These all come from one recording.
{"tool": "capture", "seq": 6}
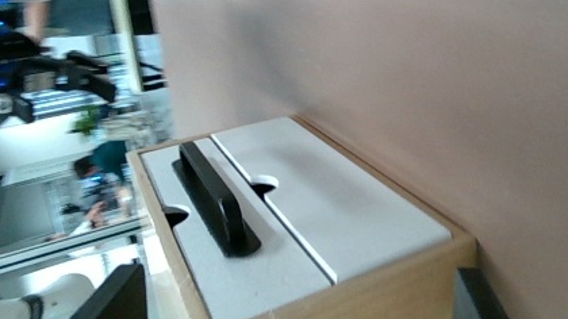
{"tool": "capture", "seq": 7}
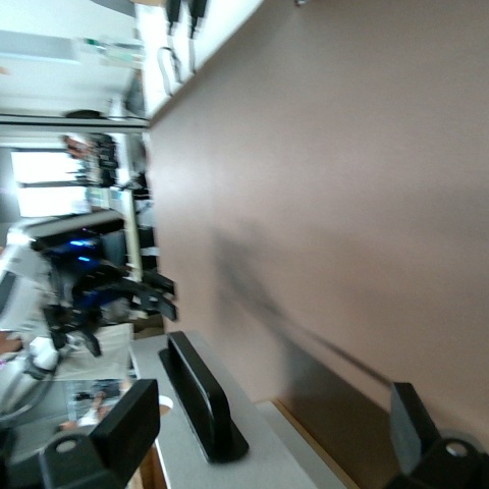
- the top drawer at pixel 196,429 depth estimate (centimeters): 28
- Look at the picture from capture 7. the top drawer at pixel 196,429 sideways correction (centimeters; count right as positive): -7
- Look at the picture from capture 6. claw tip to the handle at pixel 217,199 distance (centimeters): 25
